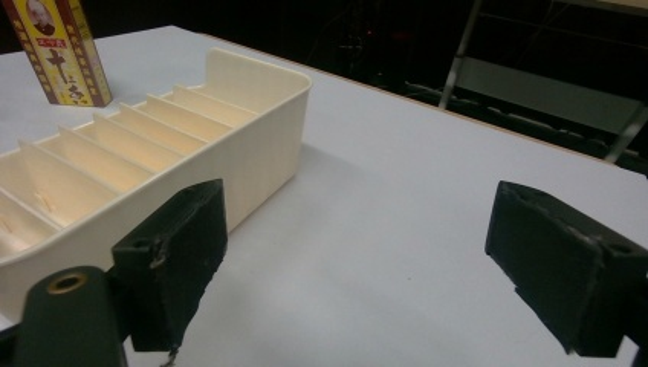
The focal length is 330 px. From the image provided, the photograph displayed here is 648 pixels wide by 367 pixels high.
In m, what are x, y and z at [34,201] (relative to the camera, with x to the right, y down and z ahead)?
(-0.208, 0.013, 0.238)

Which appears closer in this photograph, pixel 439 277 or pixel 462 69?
pixel 439 277

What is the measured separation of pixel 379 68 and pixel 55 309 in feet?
6.958

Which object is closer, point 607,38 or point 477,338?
point 477,338

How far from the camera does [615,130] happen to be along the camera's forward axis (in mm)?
1465

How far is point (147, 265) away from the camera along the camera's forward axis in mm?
62

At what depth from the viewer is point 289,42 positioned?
1808 millimetres

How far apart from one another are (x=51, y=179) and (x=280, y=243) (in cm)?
16.1

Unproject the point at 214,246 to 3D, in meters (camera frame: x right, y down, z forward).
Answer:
(-0.028, 0.017, 0.086)

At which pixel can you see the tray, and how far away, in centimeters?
(260, 146), 22.9 centimeters

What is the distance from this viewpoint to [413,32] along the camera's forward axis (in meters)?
1.826

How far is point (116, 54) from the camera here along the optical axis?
1.701 feet

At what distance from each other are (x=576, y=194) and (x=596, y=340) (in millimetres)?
348

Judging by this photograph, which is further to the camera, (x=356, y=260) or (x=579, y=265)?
(x=356, y=260)

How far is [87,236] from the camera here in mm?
137

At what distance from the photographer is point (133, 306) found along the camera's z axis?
6.5 cm

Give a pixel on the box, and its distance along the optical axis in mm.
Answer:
[60, 51], 341 mm

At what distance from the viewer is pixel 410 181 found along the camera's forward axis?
1.093 ft

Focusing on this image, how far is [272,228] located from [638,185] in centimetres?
40.9
